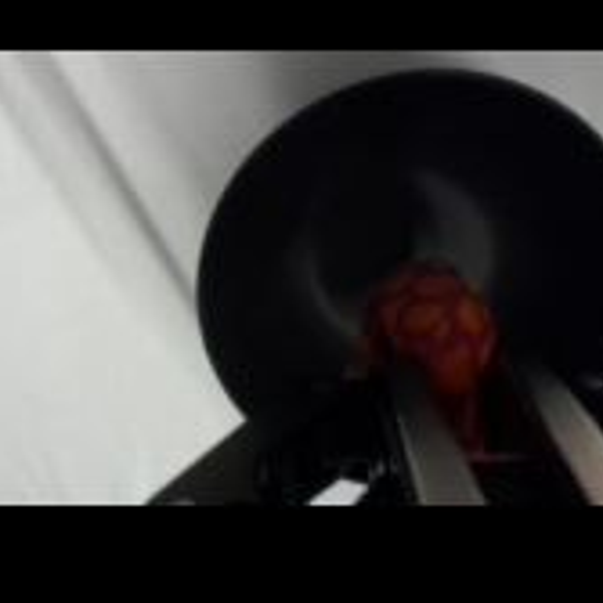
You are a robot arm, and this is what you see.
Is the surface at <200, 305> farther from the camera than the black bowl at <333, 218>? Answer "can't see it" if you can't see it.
No.
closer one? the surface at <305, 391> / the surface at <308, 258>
The surface at <305, 391>.
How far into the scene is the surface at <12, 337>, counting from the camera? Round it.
10 in.
